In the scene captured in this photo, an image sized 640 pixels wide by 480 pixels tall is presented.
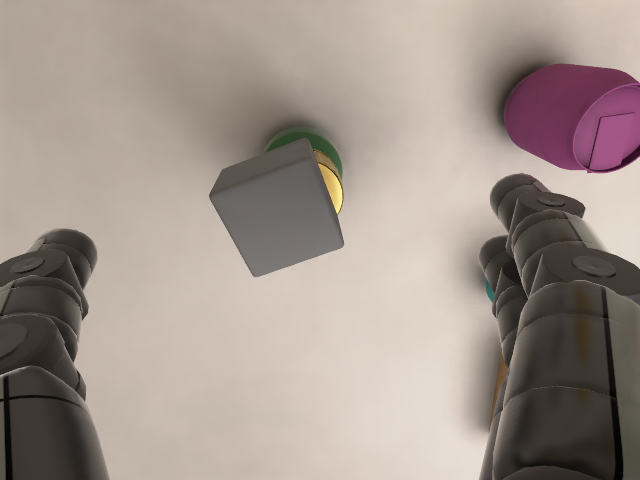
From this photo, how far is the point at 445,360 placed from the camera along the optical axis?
0.297 m

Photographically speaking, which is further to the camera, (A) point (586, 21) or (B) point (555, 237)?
(A) point (586, 21)

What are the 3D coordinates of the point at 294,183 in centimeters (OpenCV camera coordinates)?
(-0.9, -2.0, 13.3)

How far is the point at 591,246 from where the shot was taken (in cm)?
8.0

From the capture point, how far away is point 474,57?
191mm

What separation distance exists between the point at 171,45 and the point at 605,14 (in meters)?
0.214

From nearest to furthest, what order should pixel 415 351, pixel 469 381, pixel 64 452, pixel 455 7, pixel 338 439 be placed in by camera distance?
1. pixel 64 452
2. pixel 455 7
3. pixel 415 351
4. pixel 469 381
5. pixel 338 439

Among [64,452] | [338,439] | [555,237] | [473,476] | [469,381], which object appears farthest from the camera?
[473,476]

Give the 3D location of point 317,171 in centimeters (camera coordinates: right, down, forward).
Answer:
(-0.1, -2.5, 13.7)

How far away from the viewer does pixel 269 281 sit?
25.0 centimetres

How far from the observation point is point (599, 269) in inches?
2.78

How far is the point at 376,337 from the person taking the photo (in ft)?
0.920

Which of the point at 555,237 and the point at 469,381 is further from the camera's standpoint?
the point at 469,381

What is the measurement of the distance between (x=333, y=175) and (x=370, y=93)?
0.203ft

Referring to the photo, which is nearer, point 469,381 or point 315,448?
point 469,381

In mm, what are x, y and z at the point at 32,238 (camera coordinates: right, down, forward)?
(-172, -1, 224)

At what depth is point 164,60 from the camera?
183mm

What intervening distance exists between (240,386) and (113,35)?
247mm

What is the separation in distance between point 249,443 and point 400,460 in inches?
5.77

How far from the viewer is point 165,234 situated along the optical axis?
228 millimetres

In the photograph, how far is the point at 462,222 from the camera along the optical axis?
0.779ft

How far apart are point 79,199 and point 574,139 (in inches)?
9.85

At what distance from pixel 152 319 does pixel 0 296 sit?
18.1cm
